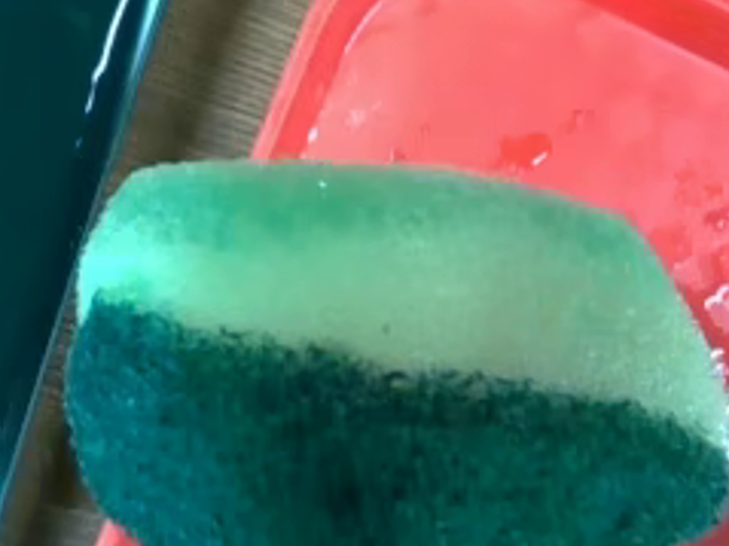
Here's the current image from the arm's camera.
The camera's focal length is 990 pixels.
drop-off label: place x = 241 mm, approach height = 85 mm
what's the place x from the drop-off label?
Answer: The place x is 241 mm.
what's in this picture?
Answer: A close-up of a green sponge with a darker scrubbing side, held over a wet red tray, with a dark glossy object to the left.
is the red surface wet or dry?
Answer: wet, with droplets on it
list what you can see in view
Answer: A two-tone green sponge, a red tray with water drops, a dark glossy teal object at the left, and a brown wood-grain surface.
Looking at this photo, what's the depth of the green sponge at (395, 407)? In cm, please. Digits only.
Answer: 6.9
